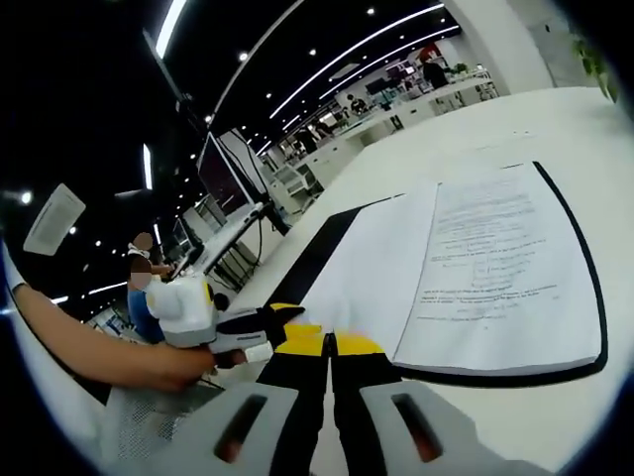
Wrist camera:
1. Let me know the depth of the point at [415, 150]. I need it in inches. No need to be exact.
22 inches.
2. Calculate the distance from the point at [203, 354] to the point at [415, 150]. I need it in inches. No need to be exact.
About 27 inches, straight-line.
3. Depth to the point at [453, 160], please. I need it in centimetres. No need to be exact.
It's about 36 centimetres away.
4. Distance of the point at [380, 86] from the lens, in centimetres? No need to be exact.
About 418 centimetres.
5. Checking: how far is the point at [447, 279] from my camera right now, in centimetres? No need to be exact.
Somewhere near 17 centimetres.
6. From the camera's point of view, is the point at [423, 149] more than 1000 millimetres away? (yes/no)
no
